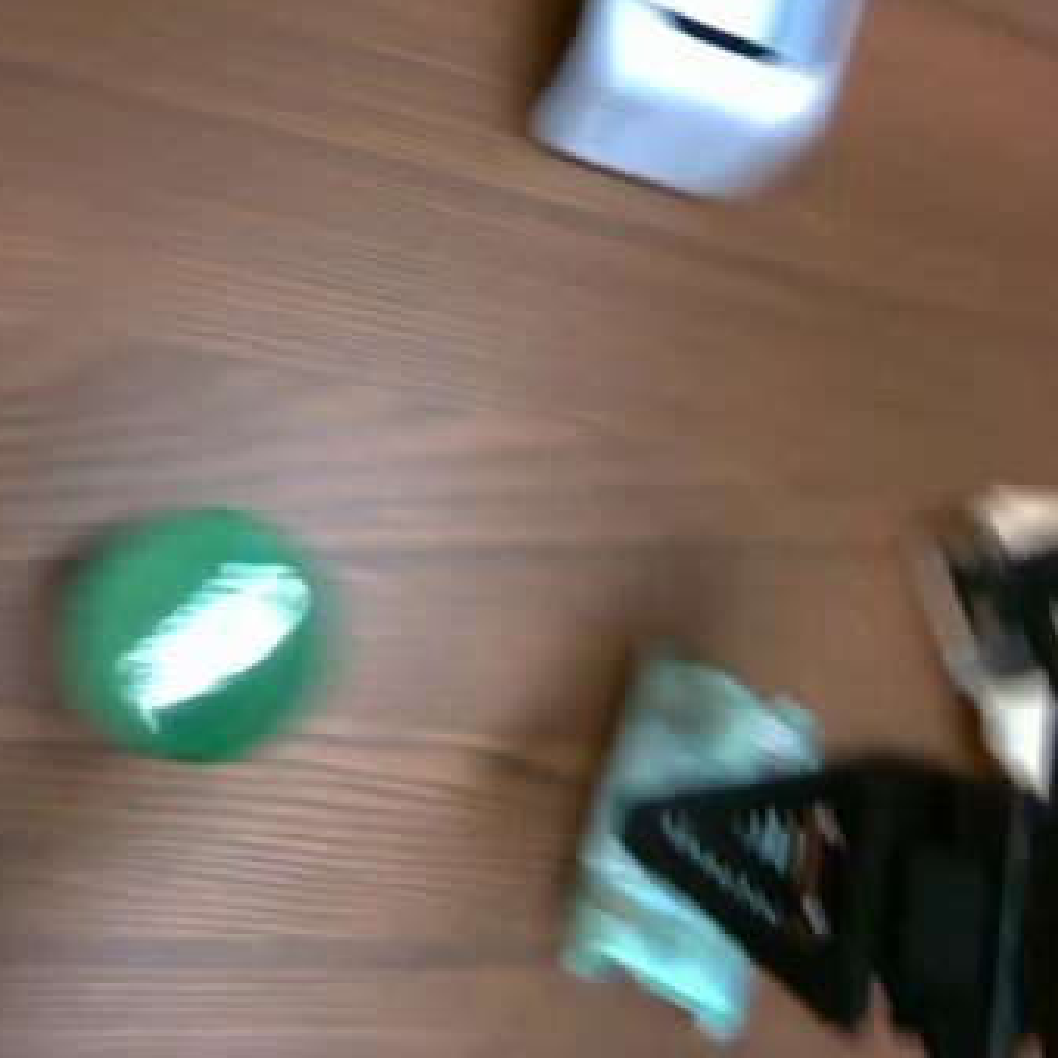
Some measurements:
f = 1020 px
Query: Grasp planning: width of the green-lidded jar at x=194, y=605? Answer in inches.
Result: 2.6
Query: Report the depth value at the green-lidded jar at x=194, y=605. Answer in inches.
Result: 10.0
